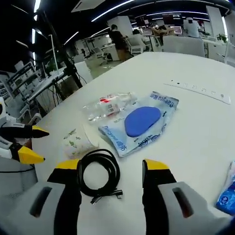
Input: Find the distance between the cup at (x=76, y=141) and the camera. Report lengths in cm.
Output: 22
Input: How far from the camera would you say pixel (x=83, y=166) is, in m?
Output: 0.21
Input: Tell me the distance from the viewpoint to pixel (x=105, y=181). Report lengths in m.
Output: 0.18
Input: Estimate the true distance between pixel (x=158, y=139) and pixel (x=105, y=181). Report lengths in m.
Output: 0.15
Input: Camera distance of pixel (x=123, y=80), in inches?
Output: 20
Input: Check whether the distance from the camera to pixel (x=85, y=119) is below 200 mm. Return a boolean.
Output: false
